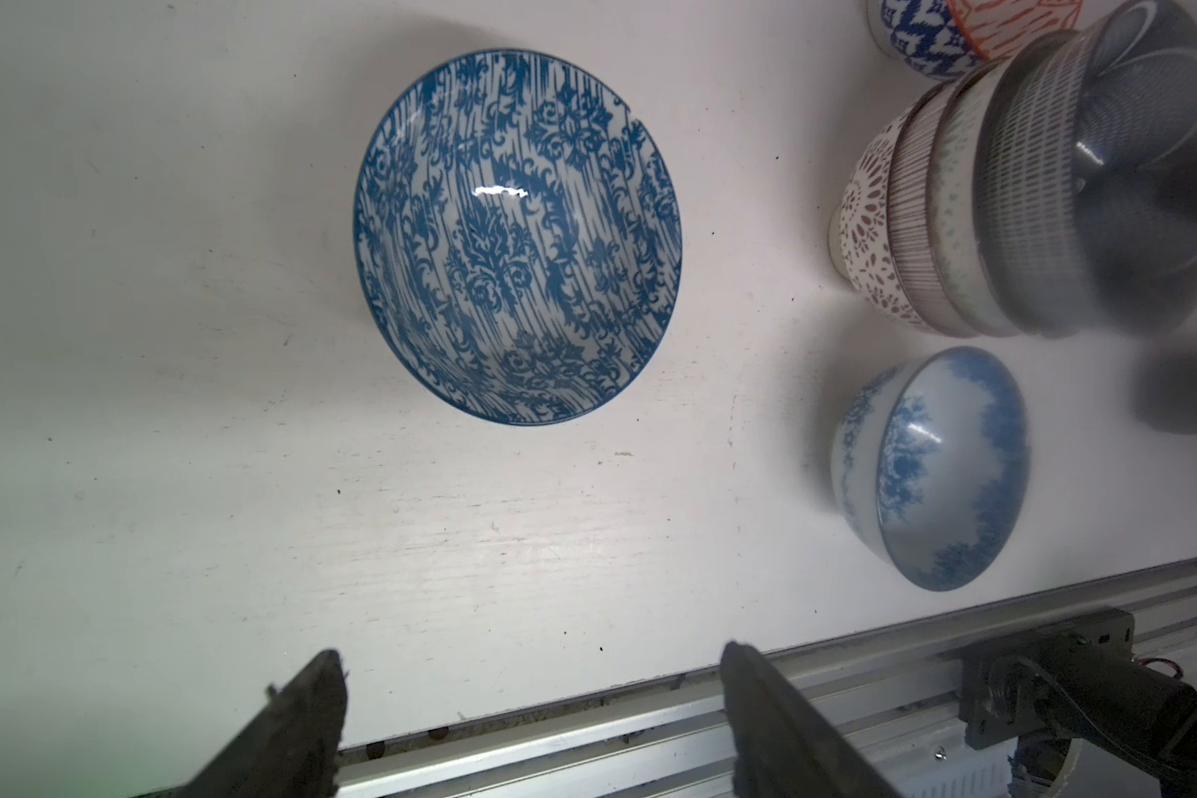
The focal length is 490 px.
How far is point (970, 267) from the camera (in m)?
0.194
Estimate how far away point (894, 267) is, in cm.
22.1
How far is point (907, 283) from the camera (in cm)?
22.1
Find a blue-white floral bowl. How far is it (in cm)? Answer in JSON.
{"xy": [931, 447], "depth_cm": 29.4}
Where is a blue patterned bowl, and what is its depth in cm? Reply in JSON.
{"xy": [517, 234], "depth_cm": 21.2}
